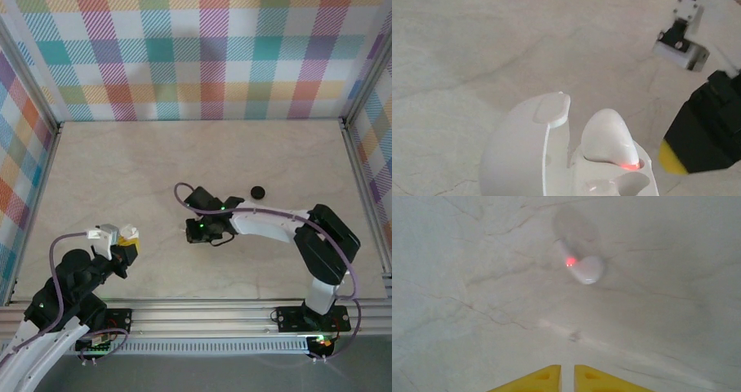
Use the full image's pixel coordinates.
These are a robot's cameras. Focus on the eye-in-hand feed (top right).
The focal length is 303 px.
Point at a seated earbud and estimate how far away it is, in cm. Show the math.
Location: (606, 141)
Endpoints: (583, 131), (633, 141)
Size in the image = sqrt((633 - 583)^2 + (141 - 131)^2) = 51 px
Real size ≈ 1.4 cm
Distance = focal length * real size / size in the image = 303 * 1.4 / 51 = 8.3 cm
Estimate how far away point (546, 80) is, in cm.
38.1
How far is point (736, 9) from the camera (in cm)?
77.2
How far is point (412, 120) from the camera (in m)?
0.29
